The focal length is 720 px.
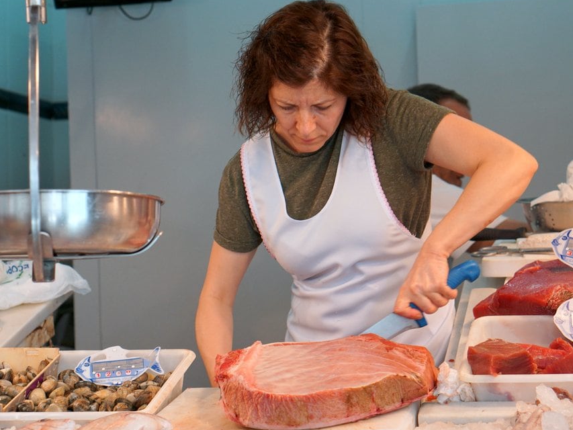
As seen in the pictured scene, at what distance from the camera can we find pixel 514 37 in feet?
13.6

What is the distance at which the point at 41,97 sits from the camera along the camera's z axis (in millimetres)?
5652

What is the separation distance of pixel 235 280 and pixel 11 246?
3.69 feet

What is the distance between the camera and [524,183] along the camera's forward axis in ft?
5.72

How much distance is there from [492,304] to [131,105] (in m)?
3.36

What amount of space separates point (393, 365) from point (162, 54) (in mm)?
3615

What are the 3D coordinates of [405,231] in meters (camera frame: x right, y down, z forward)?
(0.32, 0.04, 1.97)

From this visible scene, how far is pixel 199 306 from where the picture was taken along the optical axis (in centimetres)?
209

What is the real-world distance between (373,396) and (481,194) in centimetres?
63

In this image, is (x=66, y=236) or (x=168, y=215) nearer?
(x=66, y=236)

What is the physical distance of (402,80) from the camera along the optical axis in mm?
4377

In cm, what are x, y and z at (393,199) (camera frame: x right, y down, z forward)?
(29, -4, 196)

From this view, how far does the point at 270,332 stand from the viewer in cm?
452

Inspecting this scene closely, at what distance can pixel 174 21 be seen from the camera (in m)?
4.58

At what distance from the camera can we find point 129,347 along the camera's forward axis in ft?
15.4

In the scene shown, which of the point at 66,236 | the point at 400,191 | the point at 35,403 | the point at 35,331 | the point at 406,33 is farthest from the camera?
the point at 406,33

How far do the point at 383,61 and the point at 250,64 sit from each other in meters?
2.63

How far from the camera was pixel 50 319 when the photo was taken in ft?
9.15

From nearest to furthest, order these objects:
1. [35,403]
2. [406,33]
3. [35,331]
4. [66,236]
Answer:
[66,236] → [35,403] → [35,331] → [406,33]

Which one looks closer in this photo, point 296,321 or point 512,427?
point 512,427

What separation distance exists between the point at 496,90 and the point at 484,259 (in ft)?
6.74

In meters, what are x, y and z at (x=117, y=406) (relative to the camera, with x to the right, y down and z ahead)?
(-0.37, 0.42, 1.57)

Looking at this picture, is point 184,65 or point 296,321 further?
point 184,65
